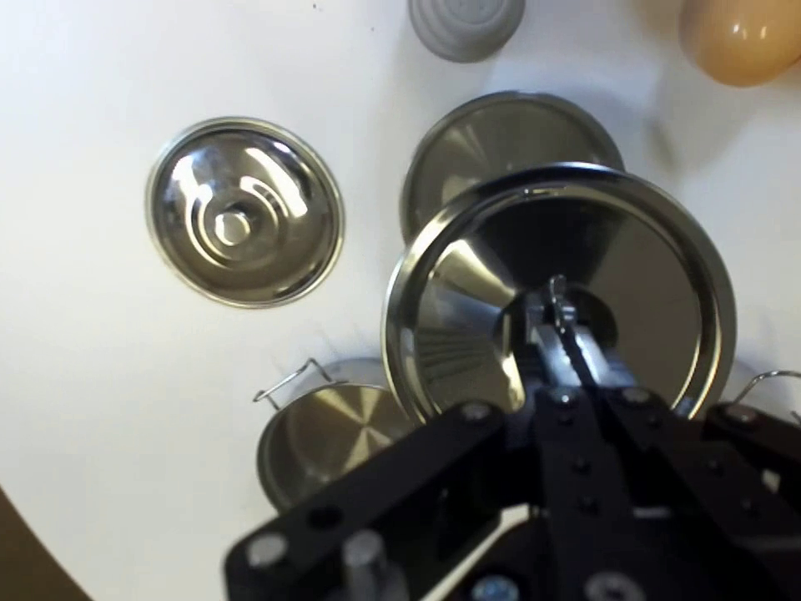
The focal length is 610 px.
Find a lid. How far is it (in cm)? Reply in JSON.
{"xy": [244, 205], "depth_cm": 28.1}
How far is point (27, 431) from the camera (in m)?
0.339
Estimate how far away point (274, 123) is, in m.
0.272
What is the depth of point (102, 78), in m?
0.265
